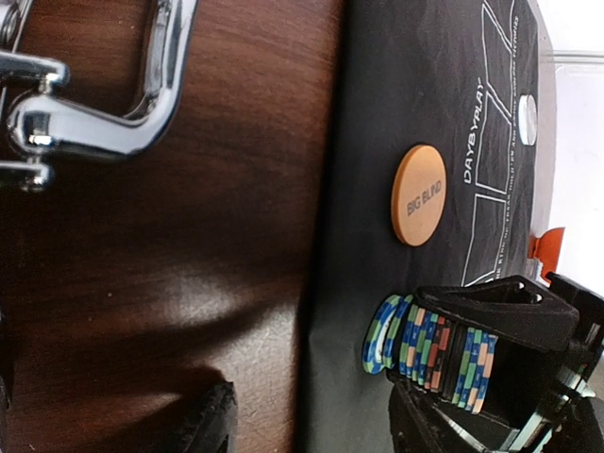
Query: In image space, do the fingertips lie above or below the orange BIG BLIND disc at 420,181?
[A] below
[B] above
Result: A
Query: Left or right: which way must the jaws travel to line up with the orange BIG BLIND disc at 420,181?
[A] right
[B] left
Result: A
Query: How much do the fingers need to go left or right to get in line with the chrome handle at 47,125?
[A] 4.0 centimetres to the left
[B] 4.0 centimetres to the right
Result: A
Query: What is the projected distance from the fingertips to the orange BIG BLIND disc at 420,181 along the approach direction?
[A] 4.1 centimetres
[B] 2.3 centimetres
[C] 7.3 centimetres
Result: C
